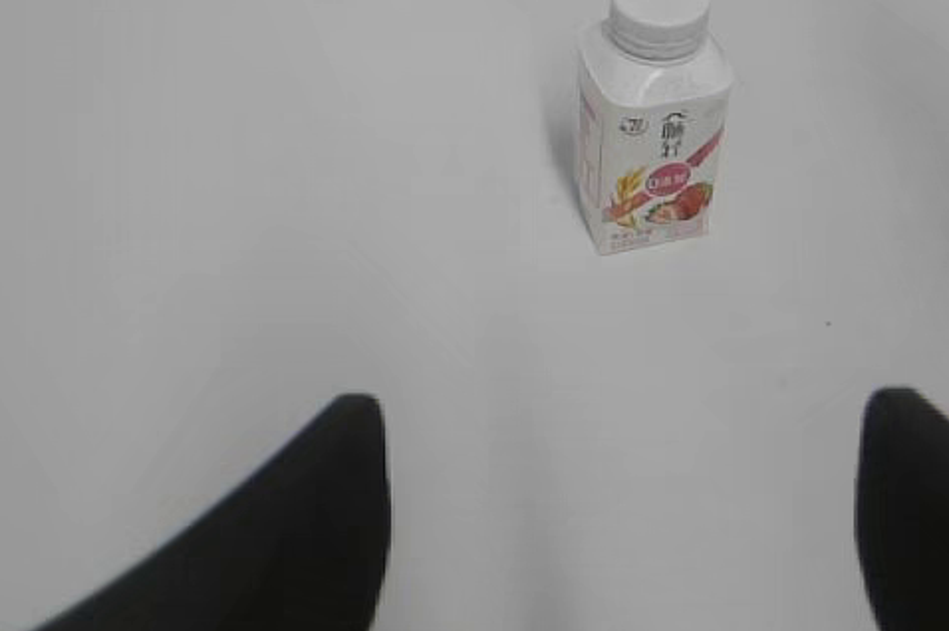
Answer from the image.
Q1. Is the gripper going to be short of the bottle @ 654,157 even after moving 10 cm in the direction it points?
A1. yep

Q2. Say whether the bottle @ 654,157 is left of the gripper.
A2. nope

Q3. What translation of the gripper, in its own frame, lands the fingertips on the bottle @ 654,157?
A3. right: 1.5 cm; down: 4.9 cm; forward: 24.4 cm

